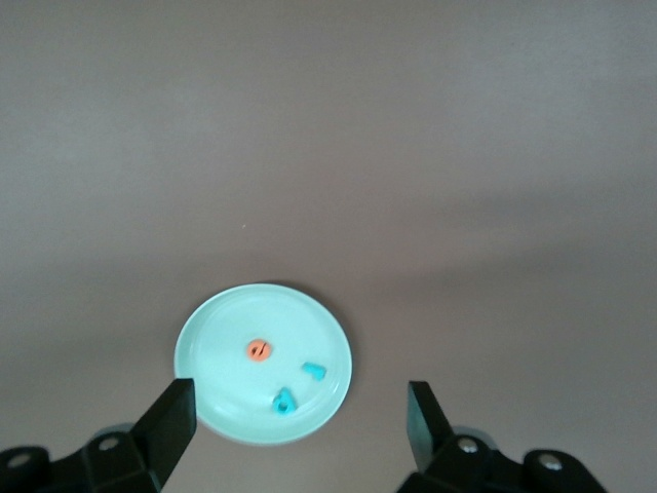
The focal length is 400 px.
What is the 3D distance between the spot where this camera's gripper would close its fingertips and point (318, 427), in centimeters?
36.5

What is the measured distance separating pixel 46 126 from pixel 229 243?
0.715ft

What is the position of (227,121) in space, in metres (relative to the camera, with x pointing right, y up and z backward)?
(-0.106, 0.129, -0.403)

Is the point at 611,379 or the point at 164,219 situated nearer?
the point at 164,219

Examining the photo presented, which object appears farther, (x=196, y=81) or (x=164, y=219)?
(x=164, y=219)

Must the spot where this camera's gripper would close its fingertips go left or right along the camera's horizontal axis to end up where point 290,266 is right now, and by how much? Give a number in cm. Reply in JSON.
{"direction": "left", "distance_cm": 3.5}

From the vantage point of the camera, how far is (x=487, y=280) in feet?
1.469

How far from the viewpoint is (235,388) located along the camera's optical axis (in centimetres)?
47.2

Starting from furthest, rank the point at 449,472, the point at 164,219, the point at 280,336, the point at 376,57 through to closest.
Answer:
the point at 280,336 > the point at 164,219 > the point at 376,57 > the point at 449,472

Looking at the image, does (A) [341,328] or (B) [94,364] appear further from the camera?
(B) [94,364]

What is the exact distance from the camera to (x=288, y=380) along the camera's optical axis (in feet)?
1.544

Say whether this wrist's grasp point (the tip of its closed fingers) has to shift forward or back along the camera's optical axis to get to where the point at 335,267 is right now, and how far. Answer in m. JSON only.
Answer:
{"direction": "forward", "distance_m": 0.278}

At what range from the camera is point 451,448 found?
0.106 meters

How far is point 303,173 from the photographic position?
41.7 cm

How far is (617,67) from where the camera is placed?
397 mm

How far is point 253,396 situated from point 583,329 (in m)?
0.400

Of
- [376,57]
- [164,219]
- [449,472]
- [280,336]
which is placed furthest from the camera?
[280,336]

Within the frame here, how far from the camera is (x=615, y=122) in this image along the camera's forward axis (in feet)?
1.343

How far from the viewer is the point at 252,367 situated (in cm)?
46.6

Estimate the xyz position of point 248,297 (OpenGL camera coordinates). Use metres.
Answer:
(-0.091, -0.055, -0.442)

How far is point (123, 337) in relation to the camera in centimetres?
45.8

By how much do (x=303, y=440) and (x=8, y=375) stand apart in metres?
0.360

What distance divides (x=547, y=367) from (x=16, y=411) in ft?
2.116

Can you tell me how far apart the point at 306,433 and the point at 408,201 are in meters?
0.291

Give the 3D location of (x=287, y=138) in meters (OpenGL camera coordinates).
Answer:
(-0.044, 0.113, -0.408)

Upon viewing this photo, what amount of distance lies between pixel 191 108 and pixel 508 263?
0.378 m

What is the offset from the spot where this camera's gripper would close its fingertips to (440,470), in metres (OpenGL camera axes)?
(0.038, 0.005, 0.068)
